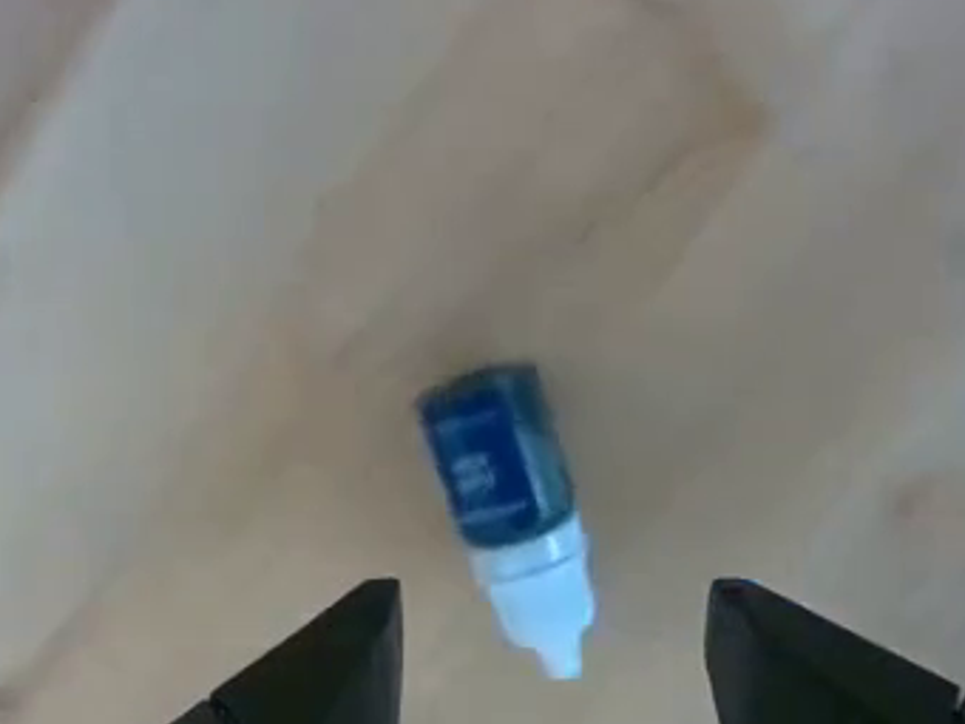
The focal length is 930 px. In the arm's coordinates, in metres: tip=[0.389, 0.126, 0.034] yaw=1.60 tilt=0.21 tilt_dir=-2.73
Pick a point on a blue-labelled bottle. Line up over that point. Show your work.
Blue-labelled bottle: at (506, 506)
Going straight down, the gripper lands at: (573, 570)
Error right in the picture ≈ -0.010 m
Error up in the picture ≈ 0.009 m
Picture right, in the arm's axes = (cos(yaw), sin(yaw)) = (cos(1.60), sin(1.60)) = (-0.029, 1.000)
Picture up, in the arm's axes = (-sin(yaw), cos(yaw)) = (-1.000, -0.029)
Move = error right × picture right + error up × picture up = -0.010 × (-0.029, 1.000) + 0.009 × (-1.000, -0.029) = (-0.009, -0.010) m
New position = tip + move = (0.389, 0.126) + (-0.009, -0.010) = (0.380, 0.116) m
Length of the move = √((-0.009)² + (-0.010)²) = 0.013 m
Lined up to begin with (within 0.02 m)? 0.013 < 0.02, so yes
